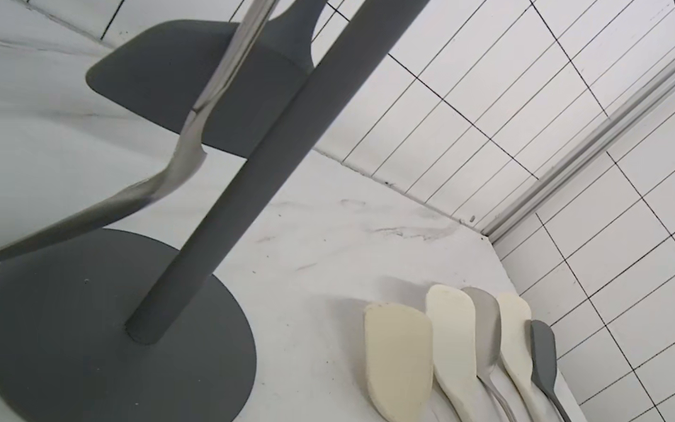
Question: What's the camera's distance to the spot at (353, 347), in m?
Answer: 0.410

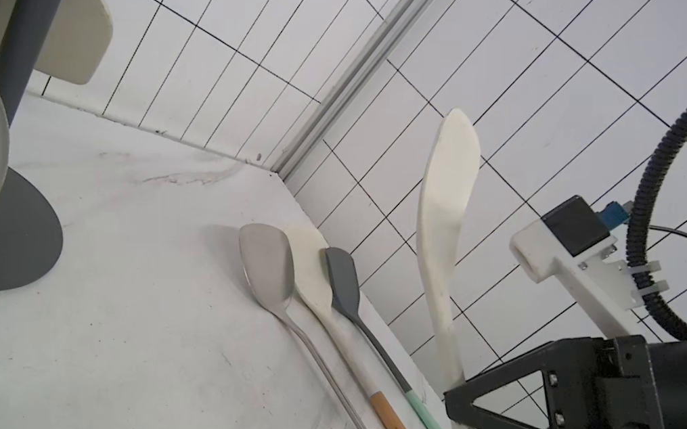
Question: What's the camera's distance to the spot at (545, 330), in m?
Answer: 0.664

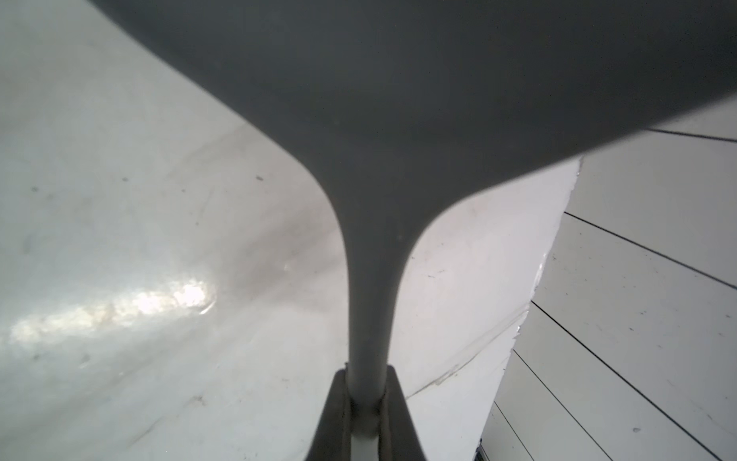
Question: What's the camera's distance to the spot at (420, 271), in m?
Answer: 0.116

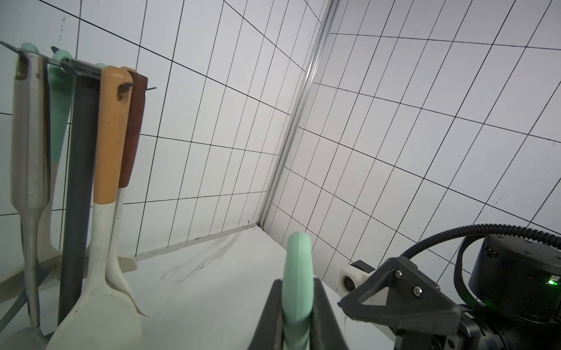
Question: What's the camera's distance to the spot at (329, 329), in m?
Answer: 0.061

